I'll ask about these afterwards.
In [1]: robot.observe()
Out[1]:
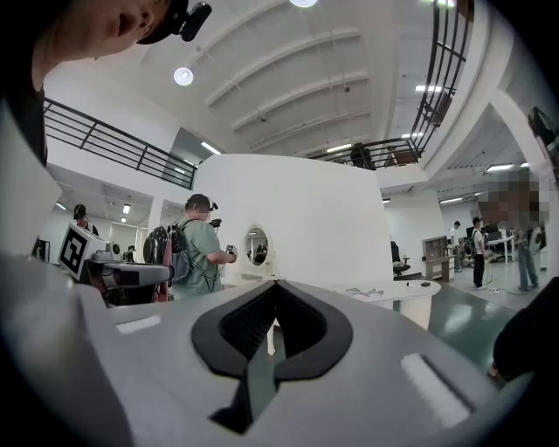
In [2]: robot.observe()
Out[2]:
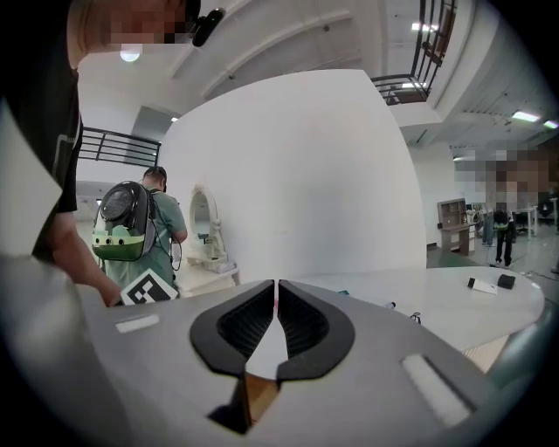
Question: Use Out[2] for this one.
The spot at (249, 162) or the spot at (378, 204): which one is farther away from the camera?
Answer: the spot at (249, 162)

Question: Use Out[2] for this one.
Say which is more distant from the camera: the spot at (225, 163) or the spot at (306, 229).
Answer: the spot at (225, 163)

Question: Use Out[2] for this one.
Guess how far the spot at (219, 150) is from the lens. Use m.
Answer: about 1.14 m

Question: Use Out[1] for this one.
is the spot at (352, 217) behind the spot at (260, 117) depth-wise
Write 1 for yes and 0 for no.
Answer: 0

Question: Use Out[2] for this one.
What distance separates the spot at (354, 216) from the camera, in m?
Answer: about 0.63 m

